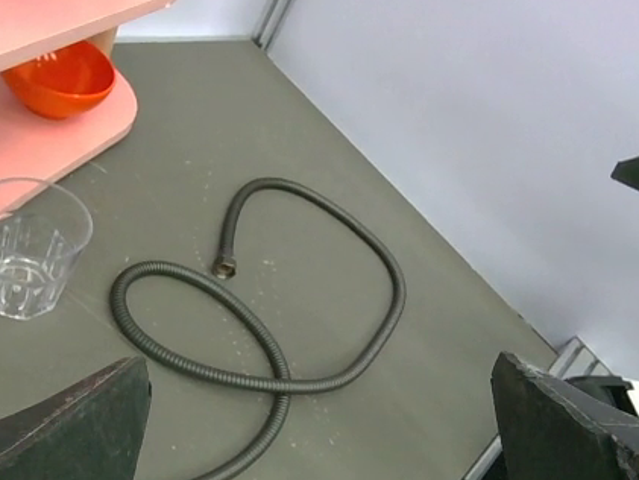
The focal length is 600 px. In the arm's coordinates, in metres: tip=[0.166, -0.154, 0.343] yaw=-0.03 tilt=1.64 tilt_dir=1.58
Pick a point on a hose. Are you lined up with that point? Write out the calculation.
Hose: pixel (281, 385)
Where the gripper would land if lowered vertically: below the image
Error right in the image ~ 0.115 m
Error up in the image ~ 0.239 m
Image right, in the arm's axes = (cos(yaw), sin(yaw)) = (cos(-0.03), sin(-0.03)) = (1.000, -0.030)
Image up, in the arm's axes = (-sin(yaw), cos(yaw)) = (0.030, 1.000)
Move = error right * image right + error up * image up = 0.115 * (1.000, -0.030) + 0.239 * (0.030, 1.000) = (0.122, 0.236) m
New position = tip + move = (0.166, -0.154) + (0.122, 0.236) = (0.288, 0.082) m
Distance to move = sqrt(0.122**2 + 0.236**2) = 0.266 m
Lined up (within 0.02 m)? 0.266 >= 0.02, so no
